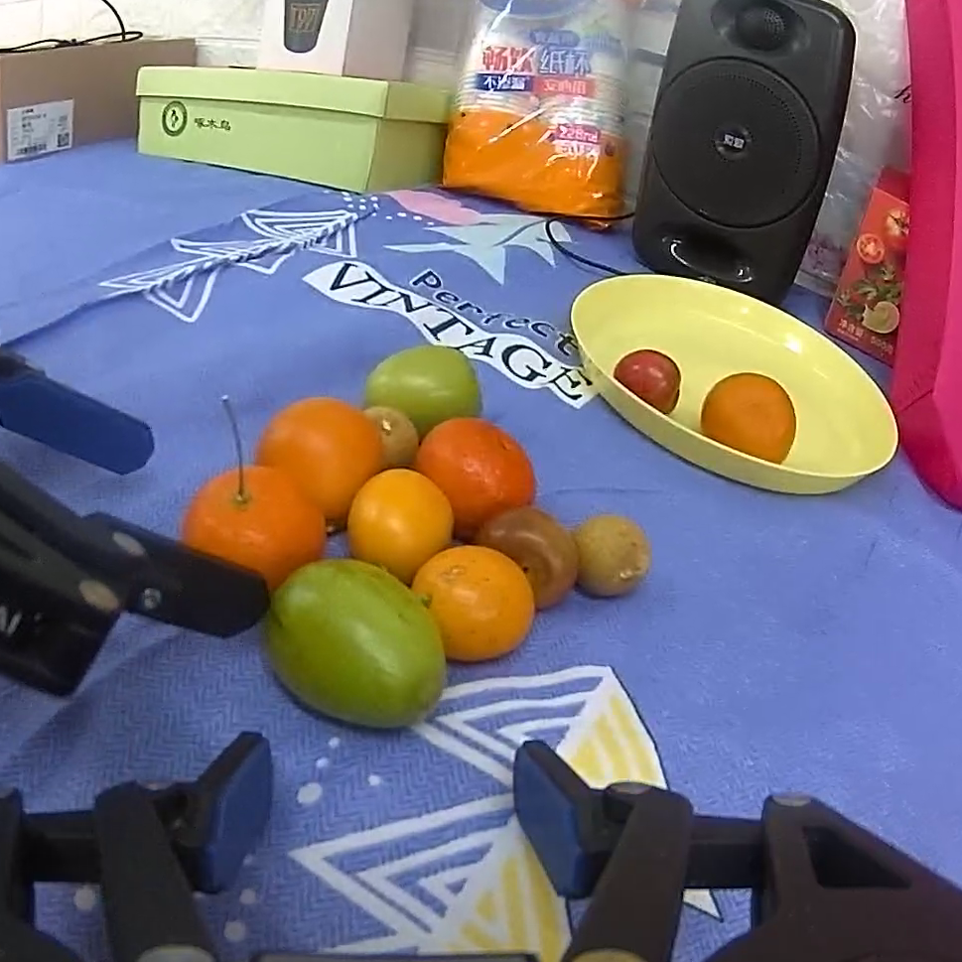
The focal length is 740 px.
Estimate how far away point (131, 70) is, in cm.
64.0
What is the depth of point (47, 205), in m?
0.49
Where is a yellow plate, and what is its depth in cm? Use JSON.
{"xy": [716, 333], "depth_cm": 39.7}
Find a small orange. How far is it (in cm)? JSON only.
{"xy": [479, 597], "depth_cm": 19.5}
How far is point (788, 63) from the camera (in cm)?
33.5
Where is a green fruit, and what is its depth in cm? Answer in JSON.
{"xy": [351, 641], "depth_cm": 17.3}
